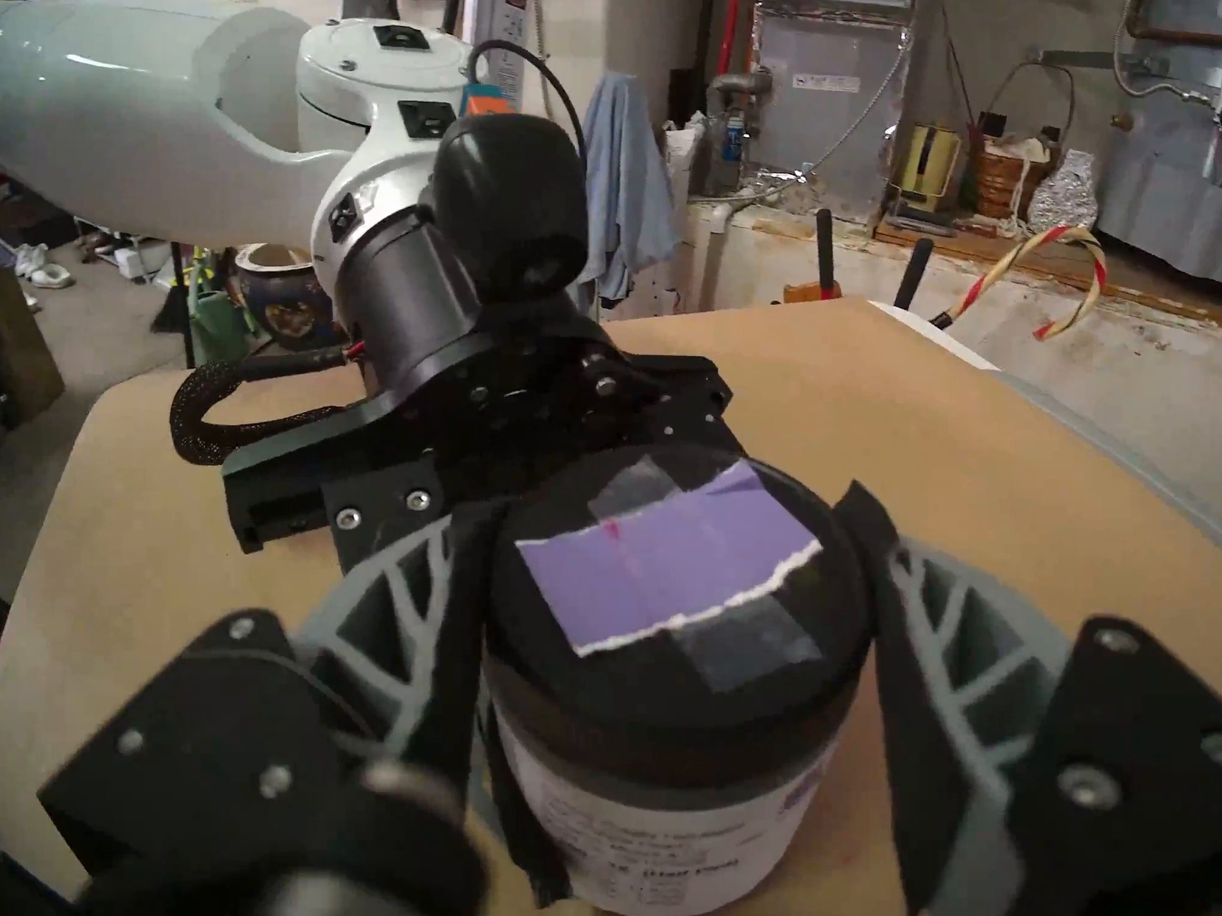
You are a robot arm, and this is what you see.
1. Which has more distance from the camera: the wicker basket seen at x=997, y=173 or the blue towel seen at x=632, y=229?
I think the wicker basket.
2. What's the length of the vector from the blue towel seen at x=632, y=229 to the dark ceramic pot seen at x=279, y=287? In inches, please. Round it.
47 inches
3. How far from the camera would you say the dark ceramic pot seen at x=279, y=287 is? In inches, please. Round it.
It's about 64 inches away.
